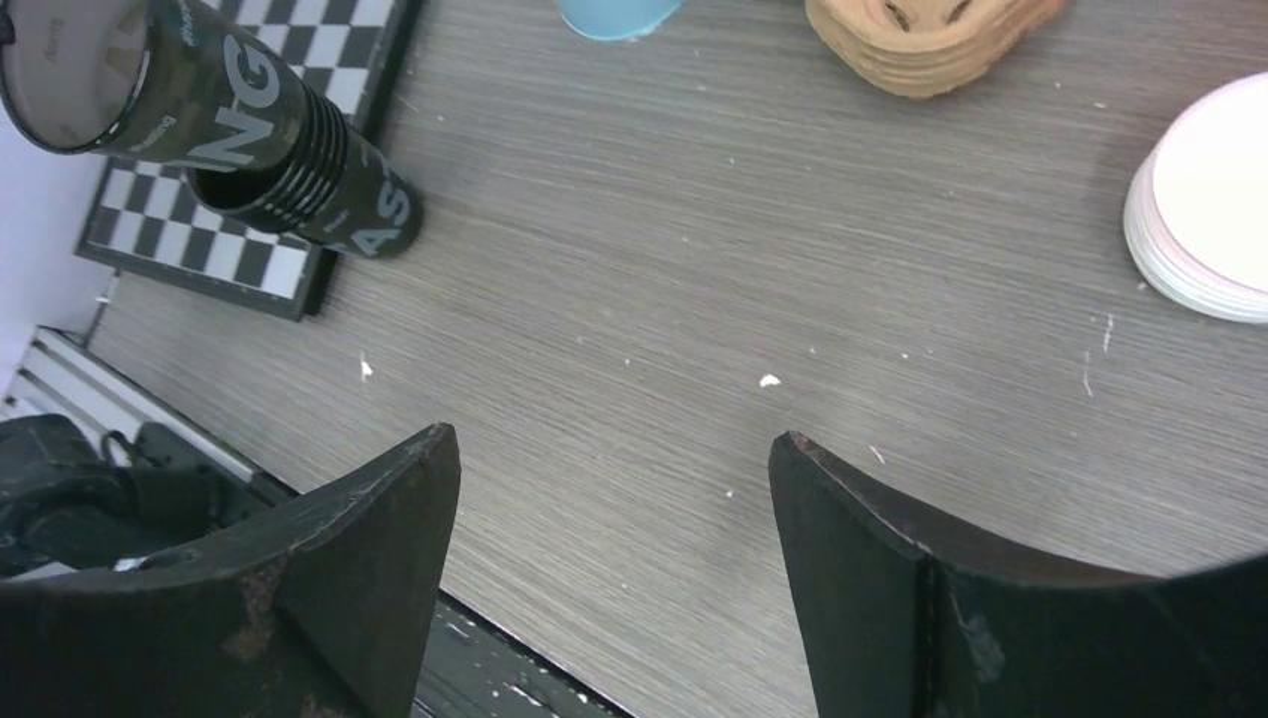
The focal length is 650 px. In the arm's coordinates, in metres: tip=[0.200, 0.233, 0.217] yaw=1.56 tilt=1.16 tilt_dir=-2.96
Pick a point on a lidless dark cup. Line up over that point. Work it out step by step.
Lidless dark cup: at (138, 81)
Going straight down, the gripper lands at: (775, 490)
Gap right in the image: about -0.211 m
Gap up in the image: about 0.159 m
Image right, in the arm's axes = (cos(yaw), sin(yaw)) = (cos(1.56), sin(1.56)) = (0.011, 1.000)
Image up, in the arm's axes = (-sin(yaw), cos(yaw)) = (-1.000, 0.011)
Move = gap right * image right + gap up * image up = -0.211 * (0.011, 1.000) + 0.159 * (-1.000, 0.011) = (-0.161, -0.209) m
Goal = tip + move = (0.200, 0.233) + (-0.161, -0.209) = (0.039, 0.024) m
Length of the move = sqrt((-0.161)^2 + (-0.209)^2) = 0.264 m
Lined up before the move (within 0.02 m)? 0.264 >= 0.02, so no
